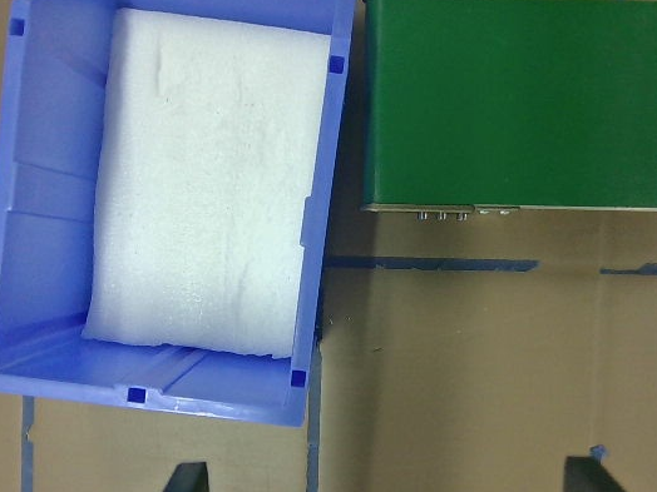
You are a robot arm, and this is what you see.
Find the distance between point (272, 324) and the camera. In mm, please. It's roughly 452 millimetres from the lens.
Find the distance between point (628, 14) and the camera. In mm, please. It's roughly 416 millimetres from the lens.
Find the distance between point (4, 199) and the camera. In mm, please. It's roughly 350 millimetres from the lens.
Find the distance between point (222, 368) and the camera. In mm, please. It's roughly 419 millimetres from the lens.
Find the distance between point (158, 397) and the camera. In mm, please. It's roughly 345 millimetres from the lens.
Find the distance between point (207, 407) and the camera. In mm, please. It's roughly 344 millimetres from the lens.
